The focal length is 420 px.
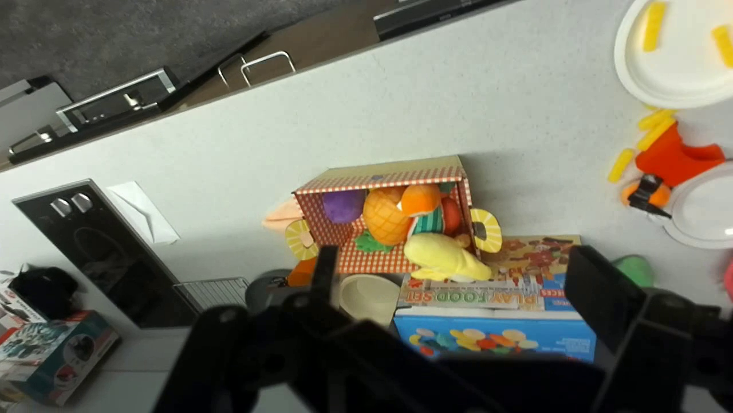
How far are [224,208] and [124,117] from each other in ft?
1.284

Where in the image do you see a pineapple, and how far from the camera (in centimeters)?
[385, 214], 63.4 centimeters

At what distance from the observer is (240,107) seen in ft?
2.318

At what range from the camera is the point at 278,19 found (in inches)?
60.68

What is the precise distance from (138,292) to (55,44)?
1445 millimetres

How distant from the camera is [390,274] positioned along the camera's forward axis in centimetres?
85.5

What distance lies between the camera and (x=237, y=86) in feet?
2.480

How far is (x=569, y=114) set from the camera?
0.580 meters

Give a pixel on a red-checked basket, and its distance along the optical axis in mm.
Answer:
(378, 174), 652 mm

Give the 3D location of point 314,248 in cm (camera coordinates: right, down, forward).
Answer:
(-9.1, 6.9, 71.5)

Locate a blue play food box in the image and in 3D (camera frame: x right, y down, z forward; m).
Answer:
(498, 327), at (0.194, 0.179, 0.626)

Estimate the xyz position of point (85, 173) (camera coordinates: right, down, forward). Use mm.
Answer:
(-613, -73, 913)

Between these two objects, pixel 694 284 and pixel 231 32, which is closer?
pixel 694 284

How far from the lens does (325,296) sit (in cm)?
12.3

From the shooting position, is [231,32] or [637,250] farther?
[231,32]

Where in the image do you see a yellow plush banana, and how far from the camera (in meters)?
(444,257), 0.604 meters

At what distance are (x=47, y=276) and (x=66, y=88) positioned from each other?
1.274 m

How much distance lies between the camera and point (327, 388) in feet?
0.329

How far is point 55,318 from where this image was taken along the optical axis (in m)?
1.275

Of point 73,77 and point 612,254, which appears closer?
point 612,254

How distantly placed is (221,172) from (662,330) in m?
0.800

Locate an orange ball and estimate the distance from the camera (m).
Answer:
[421, 198], 0.594 m
